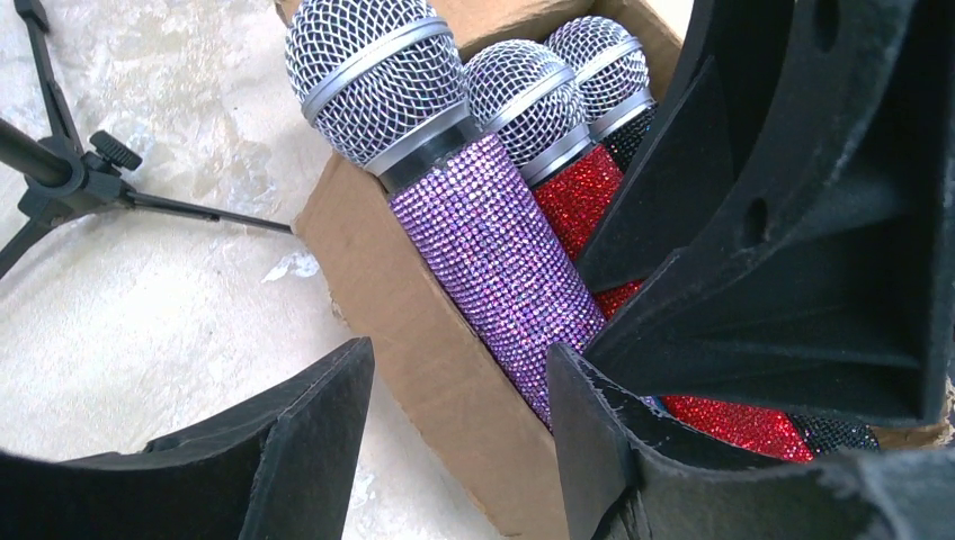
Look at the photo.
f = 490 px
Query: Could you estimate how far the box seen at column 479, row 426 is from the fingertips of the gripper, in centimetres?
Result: 3.9 cm
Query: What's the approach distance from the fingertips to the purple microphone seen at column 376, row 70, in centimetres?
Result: 4.5 cm
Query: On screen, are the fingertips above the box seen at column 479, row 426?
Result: Yes
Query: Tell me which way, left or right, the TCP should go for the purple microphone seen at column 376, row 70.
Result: Left
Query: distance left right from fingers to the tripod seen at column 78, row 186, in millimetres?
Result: Left by 177 mm
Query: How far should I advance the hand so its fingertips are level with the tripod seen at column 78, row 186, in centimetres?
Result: 9.4 cm
